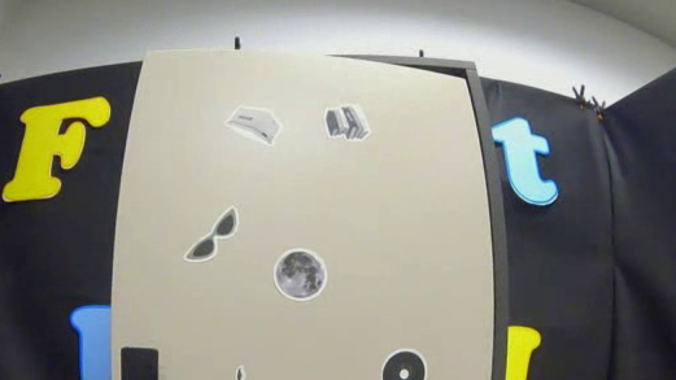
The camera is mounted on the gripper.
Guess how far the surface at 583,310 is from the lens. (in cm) 84.7 cm
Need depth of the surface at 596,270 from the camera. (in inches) 34.9 in
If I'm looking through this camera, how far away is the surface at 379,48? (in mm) 1426 mm
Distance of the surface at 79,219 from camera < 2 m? yes
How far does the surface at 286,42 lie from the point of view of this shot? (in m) 1.410 m
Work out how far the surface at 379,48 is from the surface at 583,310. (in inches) 44.2 in
